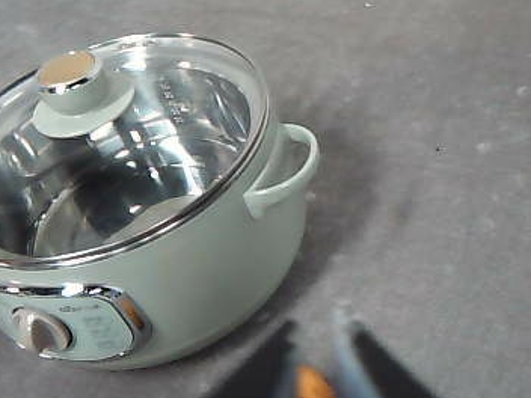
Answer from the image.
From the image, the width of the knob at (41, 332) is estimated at 4 cm.
